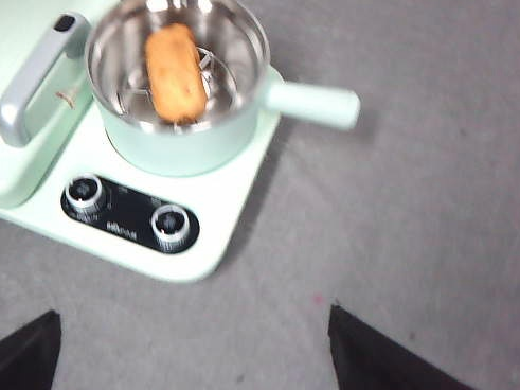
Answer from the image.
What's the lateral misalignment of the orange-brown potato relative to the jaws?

Left 0.014 m

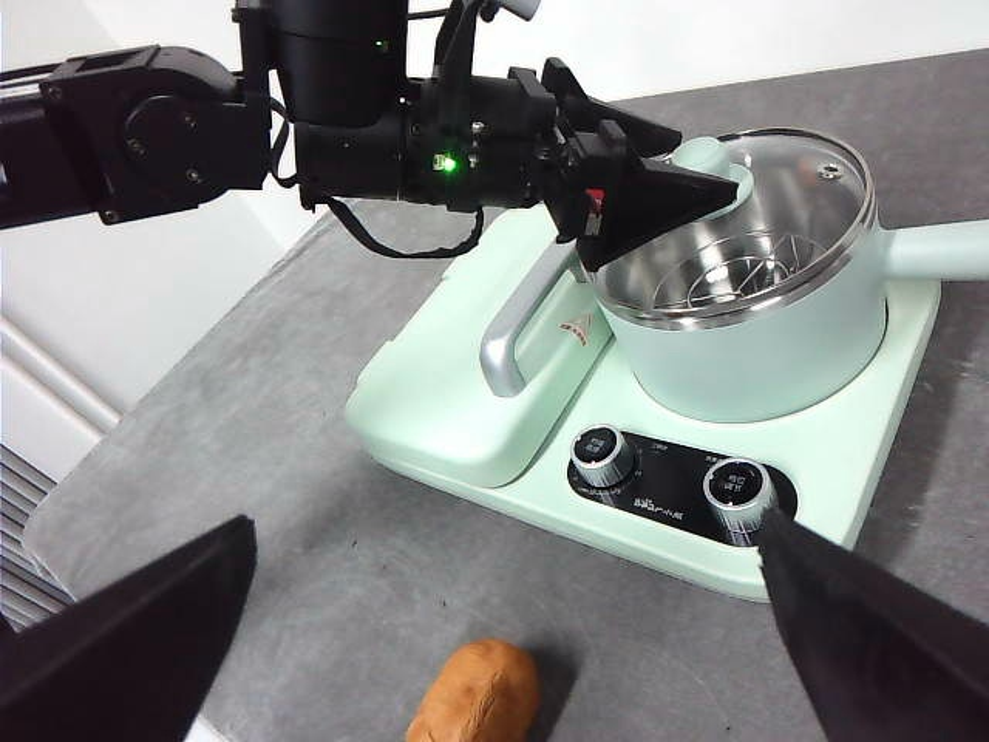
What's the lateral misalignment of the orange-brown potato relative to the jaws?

Left 0.013 m

